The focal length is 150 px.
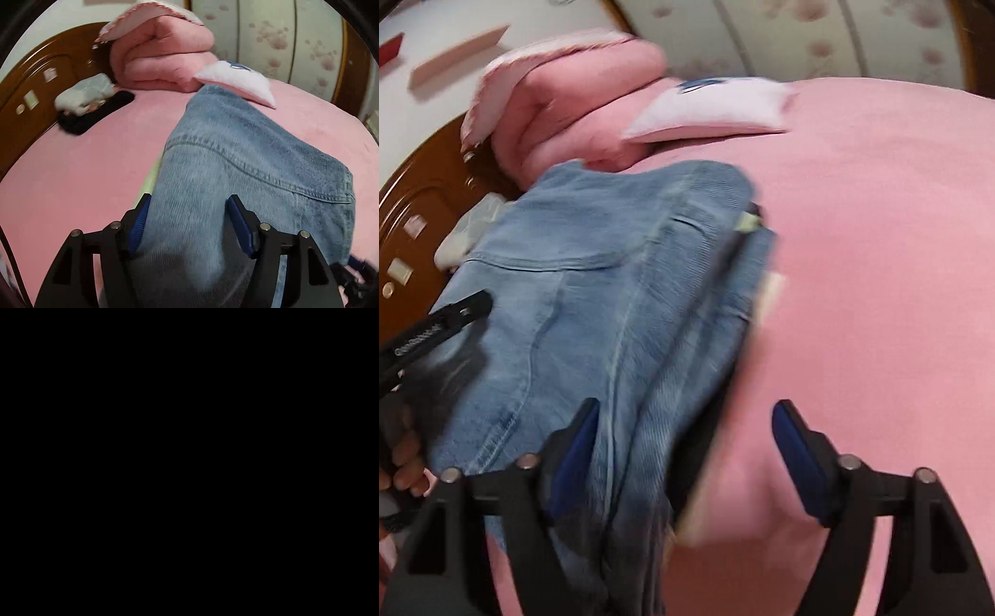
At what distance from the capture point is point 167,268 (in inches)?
2.79

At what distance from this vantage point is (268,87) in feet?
1.988

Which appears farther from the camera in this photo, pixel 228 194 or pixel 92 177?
pixel 92 177

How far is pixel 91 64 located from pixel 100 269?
2.818ft

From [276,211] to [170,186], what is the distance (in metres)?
0.100

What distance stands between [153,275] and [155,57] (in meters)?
0.739

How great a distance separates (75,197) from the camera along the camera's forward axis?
0.792 feet

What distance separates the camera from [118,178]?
286 millimetres

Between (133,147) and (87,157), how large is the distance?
14.0 centimetres

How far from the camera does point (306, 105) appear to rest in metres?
0.598

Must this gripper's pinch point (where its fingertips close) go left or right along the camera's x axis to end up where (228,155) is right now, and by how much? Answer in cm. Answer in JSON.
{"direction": "right", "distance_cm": 3.4}

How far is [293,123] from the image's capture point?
1.458ft

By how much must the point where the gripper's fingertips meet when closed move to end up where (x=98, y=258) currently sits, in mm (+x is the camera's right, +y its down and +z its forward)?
(-146, 123, 32)

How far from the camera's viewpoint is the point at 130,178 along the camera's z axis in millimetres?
287

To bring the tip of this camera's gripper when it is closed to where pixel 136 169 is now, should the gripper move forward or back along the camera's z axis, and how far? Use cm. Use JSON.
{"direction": "forward", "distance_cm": 17.6}

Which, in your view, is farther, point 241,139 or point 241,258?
point 241,139

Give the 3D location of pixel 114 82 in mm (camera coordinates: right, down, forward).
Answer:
(-430, -451, 678)

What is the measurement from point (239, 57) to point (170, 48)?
1.347m

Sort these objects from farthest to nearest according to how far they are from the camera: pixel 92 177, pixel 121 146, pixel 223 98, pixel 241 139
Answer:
pixel 121 146, pixel 92 177, pixel 223 98, pixel 241 139

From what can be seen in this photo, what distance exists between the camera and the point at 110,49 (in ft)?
1.780

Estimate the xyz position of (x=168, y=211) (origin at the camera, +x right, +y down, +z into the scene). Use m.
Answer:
(-0.013, 0.033, 0.090)

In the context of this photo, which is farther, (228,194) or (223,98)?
(223,98)

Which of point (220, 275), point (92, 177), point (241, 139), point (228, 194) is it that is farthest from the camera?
point (92, 177)

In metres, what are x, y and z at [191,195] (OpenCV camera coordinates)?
(0.002, 0.023, 0.097)

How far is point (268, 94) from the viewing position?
1.756 feet

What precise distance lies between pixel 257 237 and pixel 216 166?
0.064 m

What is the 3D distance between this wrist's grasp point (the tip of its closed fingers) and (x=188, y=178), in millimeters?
35
